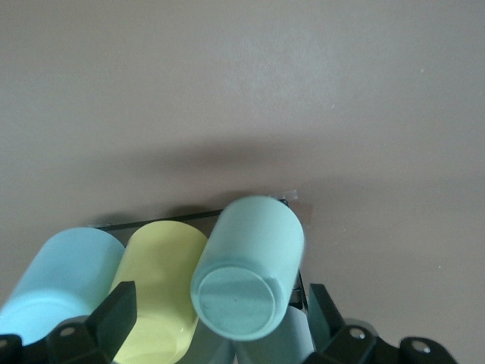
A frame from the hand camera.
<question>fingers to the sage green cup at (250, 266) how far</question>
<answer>Roughly 20 millimetres</answer>
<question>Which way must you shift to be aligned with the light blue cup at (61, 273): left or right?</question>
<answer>Left</answer>
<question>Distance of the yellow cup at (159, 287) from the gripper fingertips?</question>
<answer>Roughly 48 millimetres</answer>
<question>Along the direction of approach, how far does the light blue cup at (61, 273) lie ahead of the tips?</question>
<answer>Roughly 29 millimetres</answer>
